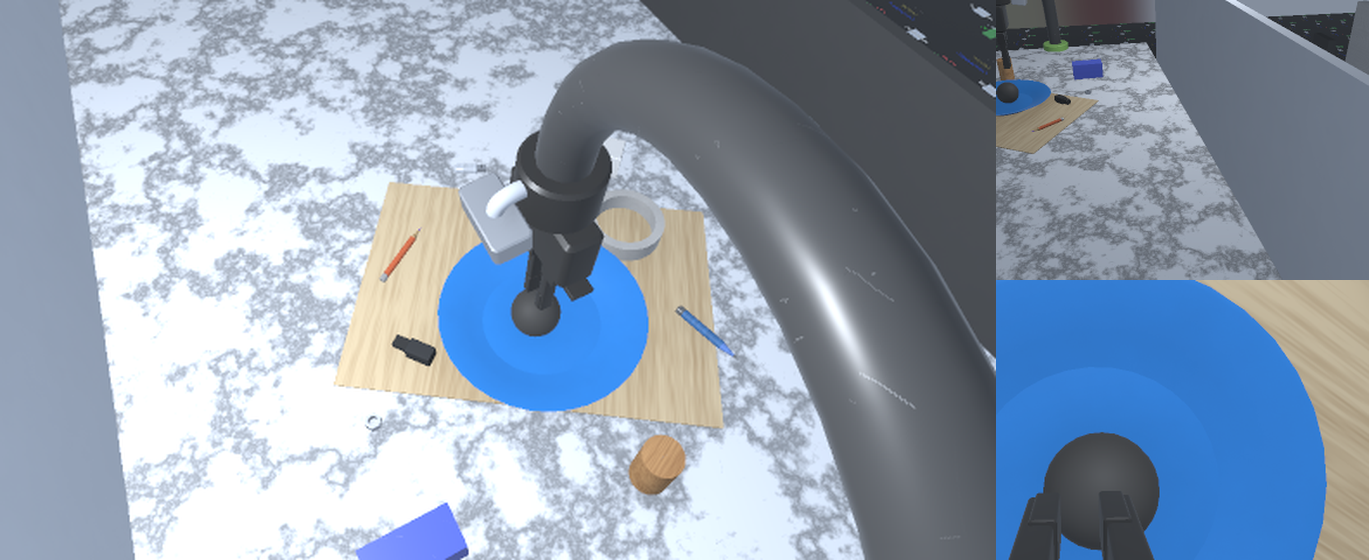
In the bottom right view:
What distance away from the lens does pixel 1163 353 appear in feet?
0.819

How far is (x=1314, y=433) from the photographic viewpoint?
0.861 feet

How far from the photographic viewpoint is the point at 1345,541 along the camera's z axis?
307 millimetres

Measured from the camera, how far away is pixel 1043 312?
222 mm
